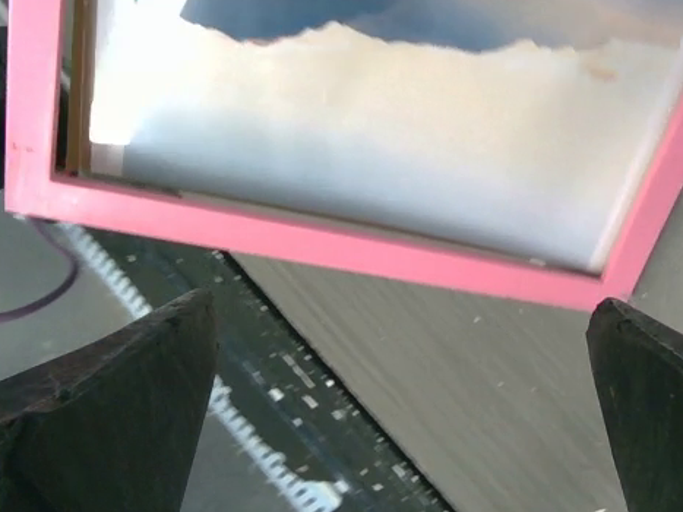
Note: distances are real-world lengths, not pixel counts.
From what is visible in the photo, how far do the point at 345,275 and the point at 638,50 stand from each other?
26.1 cm

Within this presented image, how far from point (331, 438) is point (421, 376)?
0.369ft

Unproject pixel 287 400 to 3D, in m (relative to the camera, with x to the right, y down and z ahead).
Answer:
(-0.044, 0.121, 0.548)

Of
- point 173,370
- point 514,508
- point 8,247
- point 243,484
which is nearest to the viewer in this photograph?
point 173,370

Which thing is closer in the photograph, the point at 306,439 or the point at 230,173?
the point at 230,173

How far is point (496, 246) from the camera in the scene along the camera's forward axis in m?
0.351

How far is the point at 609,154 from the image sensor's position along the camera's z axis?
32.6 cm

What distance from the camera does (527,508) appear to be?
1.507 feet

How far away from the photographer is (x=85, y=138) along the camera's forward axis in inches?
12.77

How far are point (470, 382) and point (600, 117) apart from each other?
217mm

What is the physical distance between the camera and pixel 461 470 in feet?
1.572

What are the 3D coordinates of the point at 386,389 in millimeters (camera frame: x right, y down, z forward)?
(36, 103, 493)

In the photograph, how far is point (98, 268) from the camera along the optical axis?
61.7 centimetres

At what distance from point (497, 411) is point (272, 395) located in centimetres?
20.0

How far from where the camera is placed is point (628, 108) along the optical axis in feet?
1.028

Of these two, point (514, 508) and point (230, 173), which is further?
point (514, 508)

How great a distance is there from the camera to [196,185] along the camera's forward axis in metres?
0.330

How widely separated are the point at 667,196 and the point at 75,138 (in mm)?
310

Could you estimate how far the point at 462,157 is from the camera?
325 mm

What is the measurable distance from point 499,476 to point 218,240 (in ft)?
0.919

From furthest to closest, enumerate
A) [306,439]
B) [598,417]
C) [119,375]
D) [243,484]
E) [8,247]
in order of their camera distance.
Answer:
[8,247], [243,484], [306,439], [598,417], [119,375]

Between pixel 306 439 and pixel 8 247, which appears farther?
pixel 8 247

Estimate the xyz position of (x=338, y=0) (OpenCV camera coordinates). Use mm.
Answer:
(-1, -118, 290)
